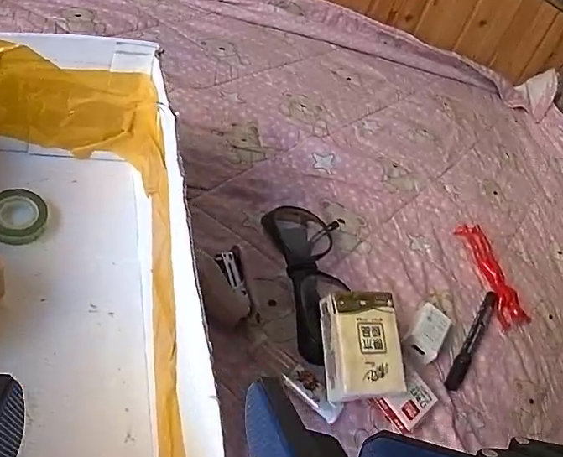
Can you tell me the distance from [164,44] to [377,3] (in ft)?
1.20

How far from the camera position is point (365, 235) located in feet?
1.62

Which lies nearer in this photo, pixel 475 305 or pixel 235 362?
pixel 235 362

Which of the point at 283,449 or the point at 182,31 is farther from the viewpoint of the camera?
the point at 182,31

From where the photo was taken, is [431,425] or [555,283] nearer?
[431,425]

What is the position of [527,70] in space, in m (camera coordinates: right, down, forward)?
(0.500, -0.302, 0.901)

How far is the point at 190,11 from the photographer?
25.50 inches

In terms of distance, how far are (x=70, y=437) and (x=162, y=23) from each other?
1.694 ft

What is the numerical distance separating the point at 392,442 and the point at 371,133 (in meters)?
0.49

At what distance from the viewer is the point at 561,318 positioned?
548 mm

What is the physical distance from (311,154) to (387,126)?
0.514 feet

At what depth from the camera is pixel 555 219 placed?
0.69m

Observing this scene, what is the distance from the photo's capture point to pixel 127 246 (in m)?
0.38

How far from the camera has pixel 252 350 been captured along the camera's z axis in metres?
0.36

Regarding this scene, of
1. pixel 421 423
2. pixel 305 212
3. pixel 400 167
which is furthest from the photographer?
pixel 400 167

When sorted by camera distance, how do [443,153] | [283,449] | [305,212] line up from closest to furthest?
[283,449], [305,212], [443,153]

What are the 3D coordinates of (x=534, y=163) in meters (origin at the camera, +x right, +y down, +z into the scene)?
(0.424, -0.107, 0.773)

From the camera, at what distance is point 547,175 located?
0.77 m

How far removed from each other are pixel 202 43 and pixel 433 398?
481 millimetres

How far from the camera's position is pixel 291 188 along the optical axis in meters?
0.49

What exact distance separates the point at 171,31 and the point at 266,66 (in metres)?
0.13

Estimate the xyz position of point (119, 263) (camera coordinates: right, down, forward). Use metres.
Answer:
(-0.118, 0.026, 0.365)

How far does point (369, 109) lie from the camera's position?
65.5 centimetres
